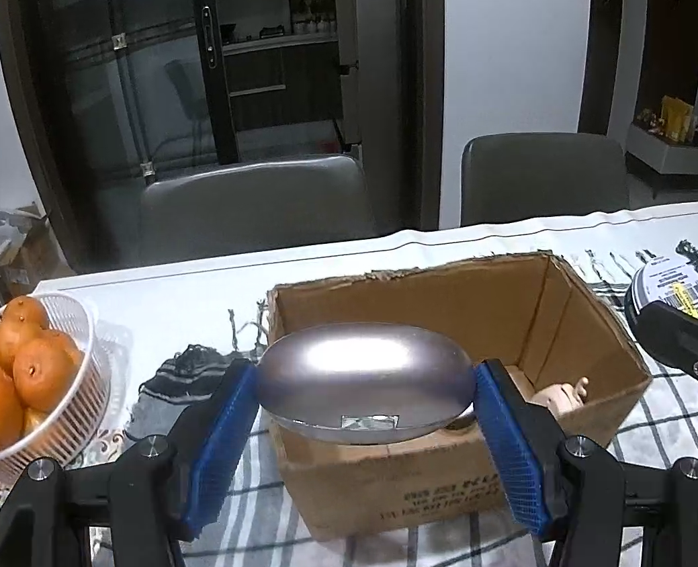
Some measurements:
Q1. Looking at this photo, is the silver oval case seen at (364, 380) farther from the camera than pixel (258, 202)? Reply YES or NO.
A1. NO

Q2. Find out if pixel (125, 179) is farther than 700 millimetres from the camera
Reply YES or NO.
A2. YES

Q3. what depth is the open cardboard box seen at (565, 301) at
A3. approx. 29.9 centimetres

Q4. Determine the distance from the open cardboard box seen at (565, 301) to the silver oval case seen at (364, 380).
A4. approx. 26.2 centimetres

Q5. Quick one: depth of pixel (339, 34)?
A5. approx. 131.1 centimetres

